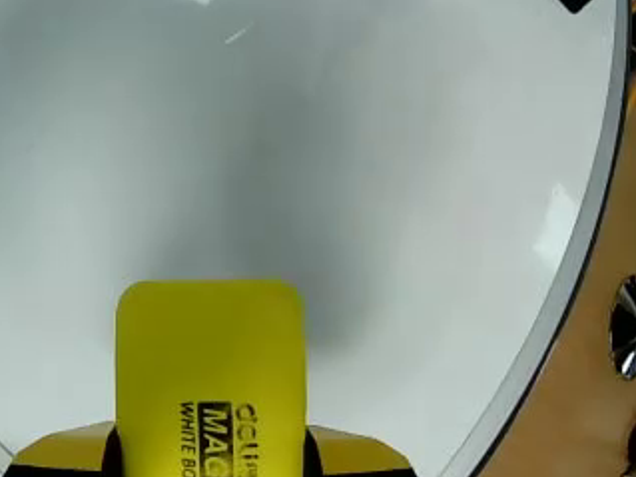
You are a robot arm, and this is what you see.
please estimate depth for the point at (200, 210)
In inches, please. Just the number.
Answer:
6.9
Need the closer of the eraser @ (206, 460) and the point at (28, 244) to the camera.
Answer:
eraser @ (206, 460)
need distance the eraser @ (206, 460) to the point at (28, 244)
In inches, please. Just the number.
Answer:
5.3
how far away is the point at (104, 12) from the camera in this shot
In inches, please. Just the number.
Answer:
7.1
The point at (86, 390) vs the point at (483, 32): is the first one farther from the camera? (Y/N)
Answer:
N
What's the distance from my viewpoint to the point at (174, 234) in inches? Just the number.
Answer:
6.7
